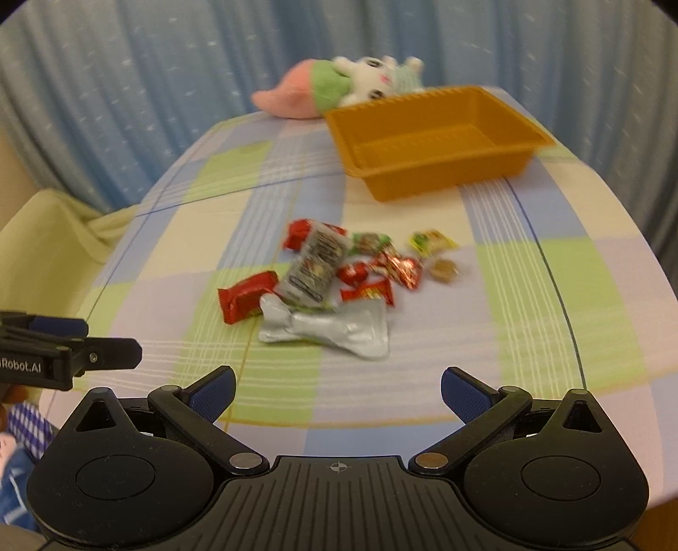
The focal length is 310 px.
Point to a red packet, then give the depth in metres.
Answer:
(245,295), 0.285 metres

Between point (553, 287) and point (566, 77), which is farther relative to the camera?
point (566, 77)

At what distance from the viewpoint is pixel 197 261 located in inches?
15.11

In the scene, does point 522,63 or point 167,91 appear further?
point 167,91

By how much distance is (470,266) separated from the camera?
29.0 cm

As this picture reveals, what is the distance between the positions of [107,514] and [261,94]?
803mm

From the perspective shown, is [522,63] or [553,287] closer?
[553,287]

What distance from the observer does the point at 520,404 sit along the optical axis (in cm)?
7.5

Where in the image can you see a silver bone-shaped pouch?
[328,329]

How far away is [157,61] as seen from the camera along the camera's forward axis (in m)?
0.65

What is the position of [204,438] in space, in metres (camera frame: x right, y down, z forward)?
(-0.031, 0.034, 0.063)

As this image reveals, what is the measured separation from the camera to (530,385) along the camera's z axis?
0.20 metres

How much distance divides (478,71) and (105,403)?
928 millimetres

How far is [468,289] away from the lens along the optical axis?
274 mm

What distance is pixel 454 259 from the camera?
30.0 cm

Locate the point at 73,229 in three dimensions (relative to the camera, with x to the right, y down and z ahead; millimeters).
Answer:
(-1119, -272, 985)

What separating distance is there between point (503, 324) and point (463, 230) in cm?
12.2

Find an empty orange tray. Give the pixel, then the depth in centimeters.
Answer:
(423, 173), 33.7 centimeters

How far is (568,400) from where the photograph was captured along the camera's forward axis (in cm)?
7.0

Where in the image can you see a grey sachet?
[315,271]

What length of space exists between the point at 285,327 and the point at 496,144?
41.2 cm
